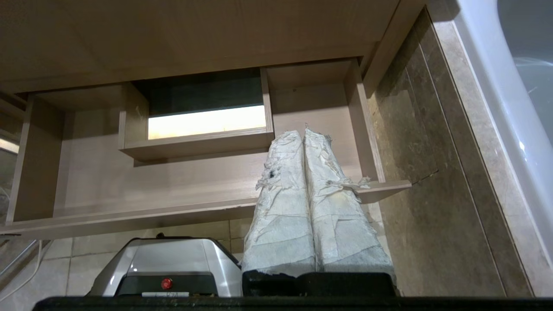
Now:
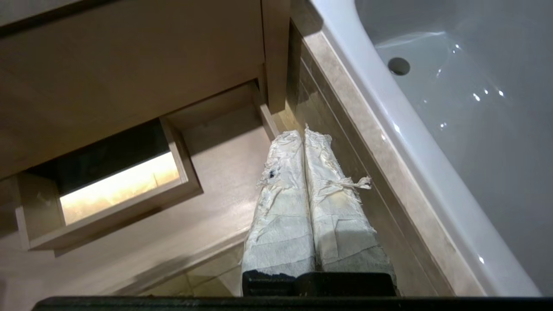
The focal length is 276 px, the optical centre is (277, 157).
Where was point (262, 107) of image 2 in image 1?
[359, 85]
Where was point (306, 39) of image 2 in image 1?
[435, 24]
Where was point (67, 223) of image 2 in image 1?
[149, 138]
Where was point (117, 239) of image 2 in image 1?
[189, 168]
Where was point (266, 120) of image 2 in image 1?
[359, 99]
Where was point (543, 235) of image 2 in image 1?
out of view
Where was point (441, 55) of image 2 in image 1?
[551, 87]
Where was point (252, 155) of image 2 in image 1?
[331, 130]
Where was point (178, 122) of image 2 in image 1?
[274, 79]
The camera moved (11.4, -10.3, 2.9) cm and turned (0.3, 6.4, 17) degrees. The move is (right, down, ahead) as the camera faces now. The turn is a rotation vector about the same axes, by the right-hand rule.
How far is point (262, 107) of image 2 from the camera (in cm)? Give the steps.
Match in image 1: (359, 85)
Lens distortion: small
Without the rotation = (359, 85) rotated by (-0.3, -6.4, -17) degrees = (303, 72)
Parallax in x = 303 - 262 = 41 px
Pixels from centre = 303 - 277 = 26 px
Depth = (focal length × move right - pixels from centre × move ahead) / parallax = (276 × 11.4 - 26 × 2.9) / 41 = (3146.4 - 75.4) / 41 = 3071 / 41 = 74.9 cm
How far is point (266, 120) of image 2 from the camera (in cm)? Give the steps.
Match in image 1: (359, 99)
Lens distortion: small
Without the rotation = (359, 99) rotated by (-0.3, -6.4, -17) degrees = (307, 85)
Parallax in x = 307 - 266 = 41 px
Pixels from centre = 307 - 277 = 30 px
Depth = (focal length × move right - pixels from centre × move ahead) / parallax = (276 × 11.4 - 30 × 2.9) / 41 = (3146.4 - 87) / 41 = 3059.4 / 41 = 74.6 cm
